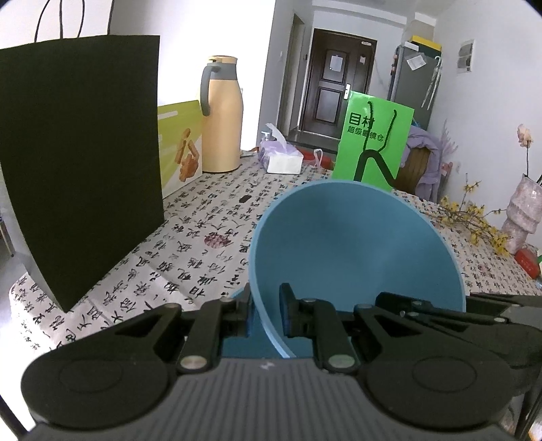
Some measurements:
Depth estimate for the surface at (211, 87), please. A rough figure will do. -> About 0.58 m
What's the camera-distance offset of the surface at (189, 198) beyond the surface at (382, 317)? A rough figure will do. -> About 0.48 m
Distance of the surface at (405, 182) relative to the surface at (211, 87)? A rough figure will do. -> About 1.13 m
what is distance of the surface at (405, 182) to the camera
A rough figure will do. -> About 1.24 m
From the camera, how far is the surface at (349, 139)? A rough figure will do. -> About 0.64 m
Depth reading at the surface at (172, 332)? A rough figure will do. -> About 0.08 m
